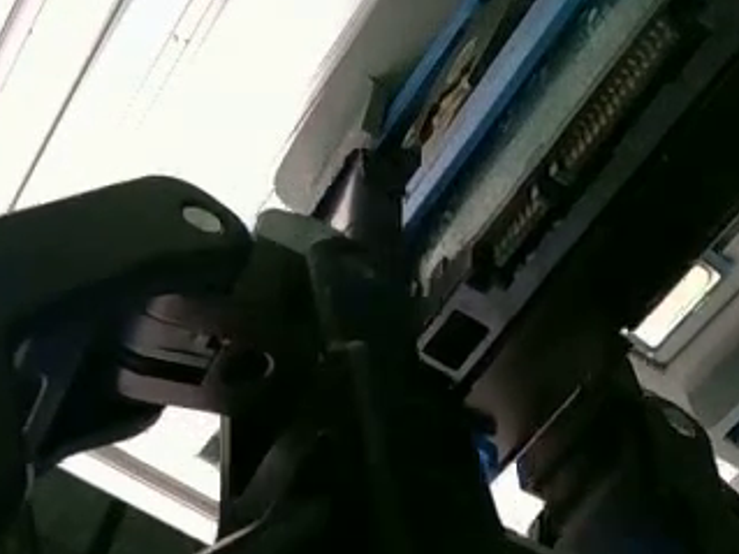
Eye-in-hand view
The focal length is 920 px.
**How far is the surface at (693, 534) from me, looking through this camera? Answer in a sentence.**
Looking through the camera, the surface at (693, 534) is about 9.2 cm away.

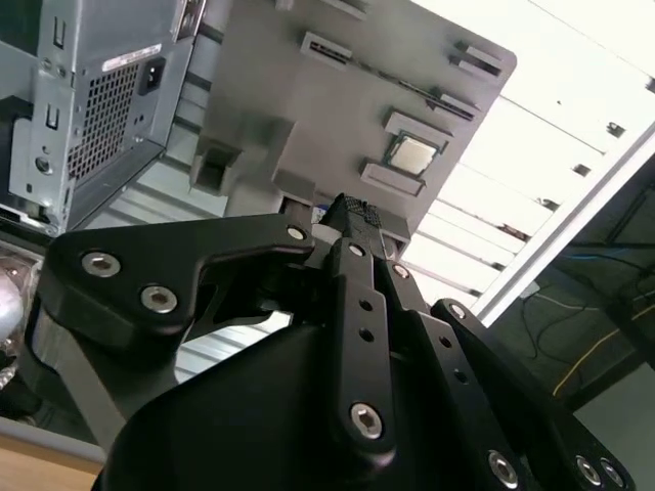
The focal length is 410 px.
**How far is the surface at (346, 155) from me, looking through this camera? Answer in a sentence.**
Looking through the camera, the surface at (346, 155) is about 35.8 cm away.

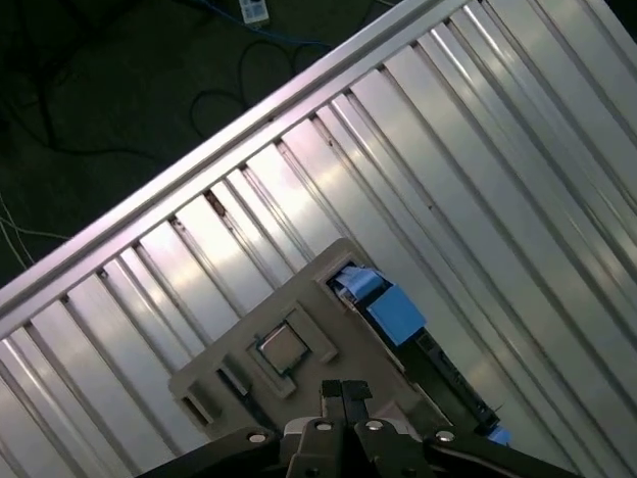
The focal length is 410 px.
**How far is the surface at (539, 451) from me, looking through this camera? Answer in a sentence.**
Looking through the camera, the surface at (539, 451) is about 37.3 cm away.

